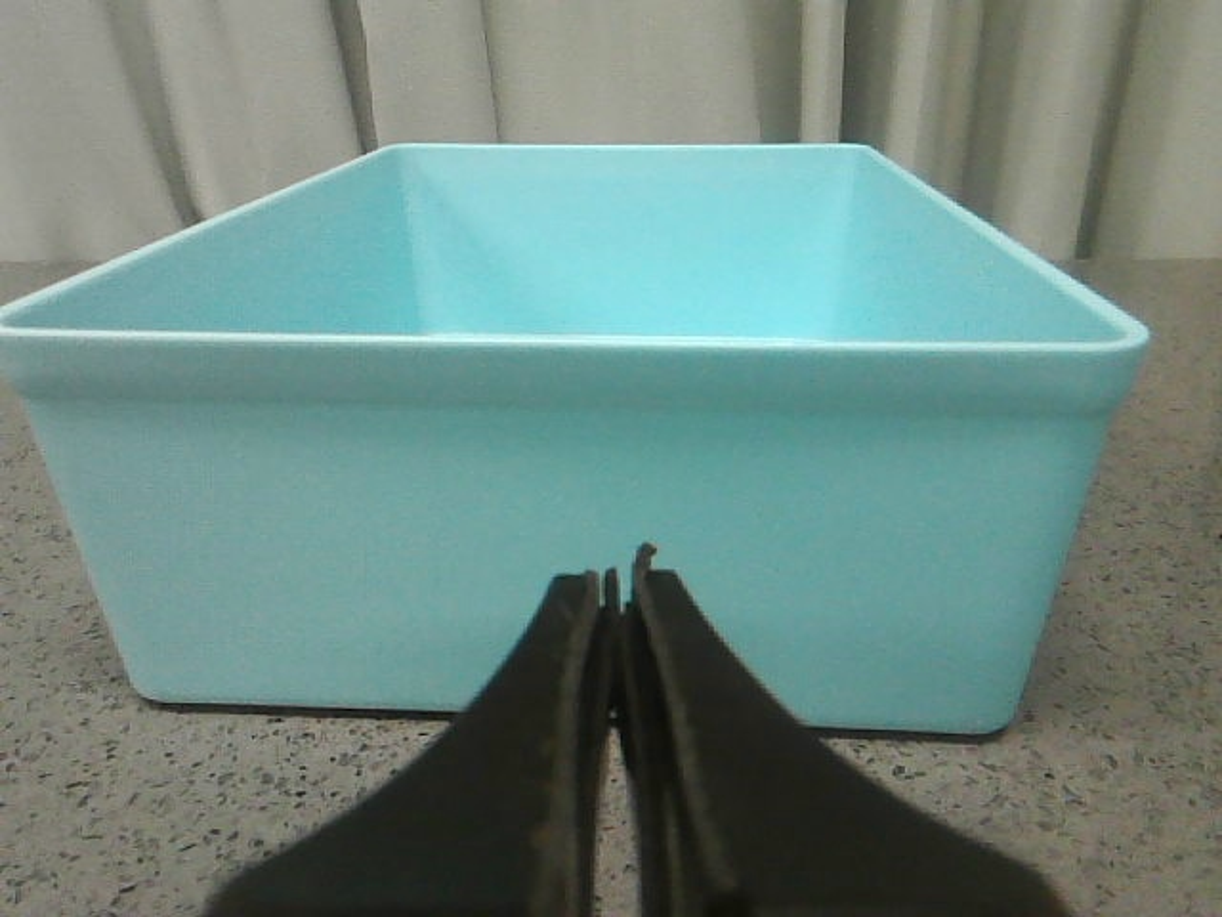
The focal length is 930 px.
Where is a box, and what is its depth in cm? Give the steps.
Location: (422, 383)
Edge pixels: (25, 404), (1100, 446)
Span in the image = √((1100 − 25)² + (446 − 404)²) = 1076 px
Real span ≈ 21.7 cm
Distance = focal length × real span / span in the image = 930 × 21.7 / 1076 = 18.8 cm
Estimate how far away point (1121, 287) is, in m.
0.58
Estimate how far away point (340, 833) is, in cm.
6.3
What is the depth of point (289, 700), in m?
0.23
